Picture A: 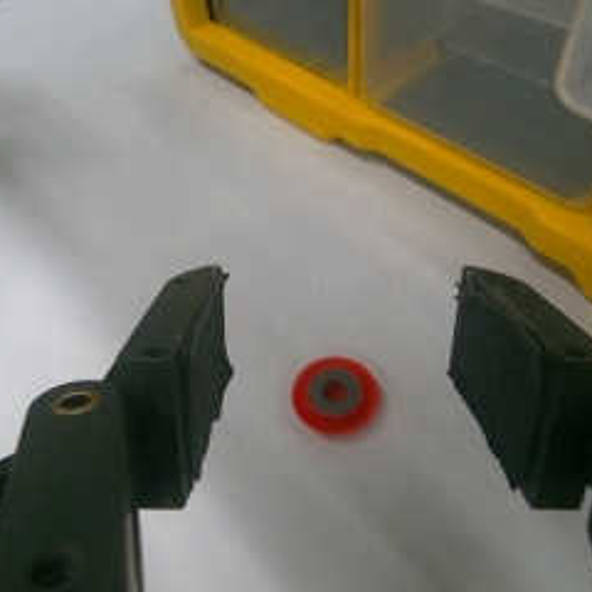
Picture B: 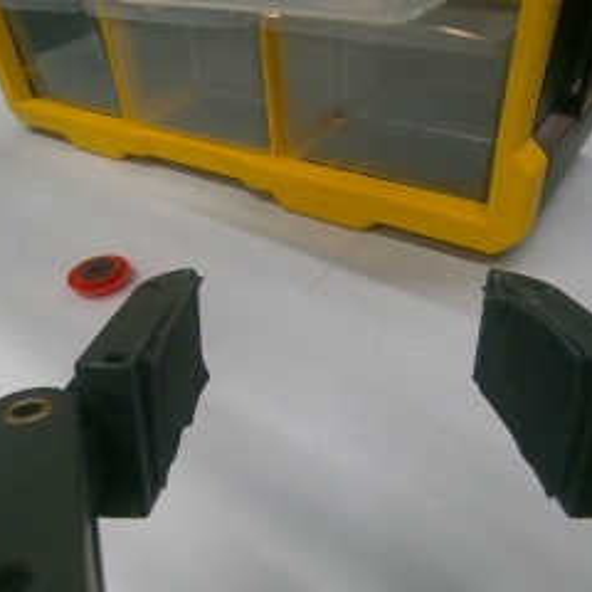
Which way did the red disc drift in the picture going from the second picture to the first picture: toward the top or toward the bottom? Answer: toward the bottom
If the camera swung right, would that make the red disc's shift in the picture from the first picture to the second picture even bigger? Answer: yes
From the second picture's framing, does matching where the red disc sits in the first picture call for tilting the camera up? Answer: yes
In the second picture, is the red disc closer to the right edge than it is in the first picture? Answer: no
